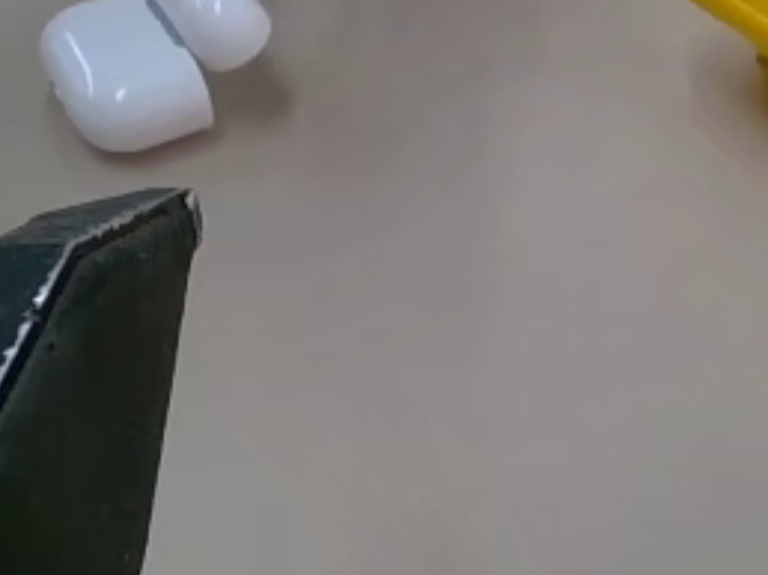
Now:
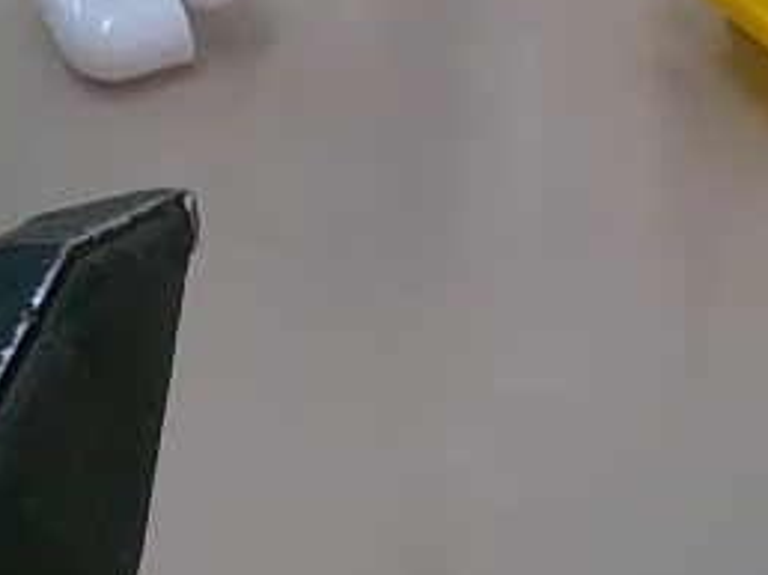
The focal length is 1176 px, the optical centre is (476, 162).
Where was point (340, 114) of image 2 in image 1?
[367, 174]
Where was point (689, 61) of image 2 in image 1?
[722, 100]
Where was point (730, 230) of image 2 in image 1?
out of view
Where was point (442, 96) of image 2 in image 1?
[470, 150]
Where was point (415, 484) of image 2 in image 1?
[476, 557]
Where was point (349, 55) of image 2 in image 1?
[372, 113]
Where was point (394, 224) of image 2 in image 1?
[432, 284]
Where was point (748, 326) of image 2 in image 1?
out of view
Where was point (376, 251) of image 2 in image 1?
[415, 313]
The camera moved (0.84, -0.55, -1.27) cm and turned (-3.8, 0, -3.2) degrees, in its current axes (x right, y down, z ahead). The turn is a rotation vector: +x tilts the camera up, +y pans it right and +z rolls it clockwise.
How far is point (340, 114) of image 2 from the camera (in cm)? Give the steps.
Same point in image 1: (367, 174)
Lens distortion: small
Without the rotation = (367, 174) rotated by (3.8, 0, 3.2) degrees = (368, 90)
Parallax in x = 368 − 340 = 28 px
Pixels from centre = 368 − 476 = -108 px
Depth = (focal length × move right − pixels from centre × move ahead) / parallax = (1176 × 0.84 − (-108) × (-1.27)) / 28 = (987.84 − 137.16) / 28 = 850.68 / 28 = 30.4 cm
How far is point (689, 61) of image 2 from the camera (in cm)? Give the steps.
Same point in image 1: (722, 100)
Lens distortion: small
Without the rotation = (722, 100) rotated by (3.8, 0, 3.2) degrees = (729, 35)
Parallax in x = 729 − 689 = 40 px
Pixels from centre = 729 − 476 = 253 px
Depth = (focal length × move right − pixels from centre × move ahead) / parallax = (1176 × 0.84 − 253 × (-1.27)) / 40 = (987.84 − (-321.31)) / 40 = 1309.15 / 40 = 32.7 cm
